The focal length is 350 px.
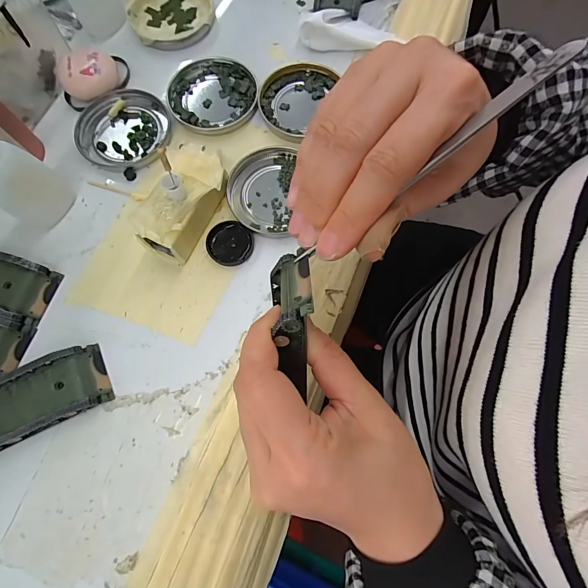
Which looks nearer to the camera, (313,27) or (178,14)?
(313,27)

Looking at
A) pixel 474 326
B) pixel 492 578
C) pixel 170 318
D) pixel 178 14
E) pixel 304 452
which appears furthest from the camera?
pixel 178 14

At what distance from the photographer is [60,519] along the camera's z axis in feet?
0.73

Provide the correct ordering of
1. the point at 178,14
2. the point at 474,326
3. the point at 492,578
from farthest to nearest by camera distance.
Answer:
the point at 178,14
the point at 474,326
the point at 492,578

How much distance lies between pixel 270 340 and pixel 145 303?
15.0 centimetres

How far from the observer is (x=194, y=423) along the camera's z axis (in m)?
0.24

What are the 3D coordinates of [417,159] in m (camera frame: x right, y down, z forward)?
(0.047, -0.051, 0.133)

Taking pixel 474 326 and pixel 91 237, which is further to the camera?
pixel 91 237

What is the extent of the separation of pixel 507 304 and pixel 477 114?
0.10 metres

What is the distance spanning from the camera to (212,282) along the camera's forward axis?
10.51 inches

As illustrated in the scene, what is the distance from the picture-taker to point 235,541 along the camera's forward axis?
0.701 feet

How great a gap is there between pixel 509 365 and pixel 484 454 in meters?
0.04

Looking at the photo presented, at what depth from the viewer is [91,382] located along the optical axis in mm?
238

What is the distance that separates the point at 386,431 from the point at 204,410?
0.13 metres

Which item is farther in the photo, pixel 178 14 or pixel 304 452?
pixel 178 14

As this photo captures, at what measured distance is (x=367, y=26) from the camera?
33.3 centimetres

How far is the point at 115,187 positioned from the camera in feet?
0.96

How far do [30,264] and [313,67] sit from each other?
0.29 m

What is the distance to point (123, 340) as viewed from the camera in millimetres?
256

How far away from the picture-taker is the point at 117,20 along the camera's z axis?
33.4 centimetres

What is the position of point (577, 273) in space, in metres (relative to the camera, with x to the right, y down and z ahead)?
(0.130, -0.010, 0.161)

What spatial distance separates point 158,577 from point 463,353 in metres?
0.23

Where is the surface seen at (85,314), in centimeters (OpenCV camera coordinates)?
(-15.5, 1.5, 26.0)
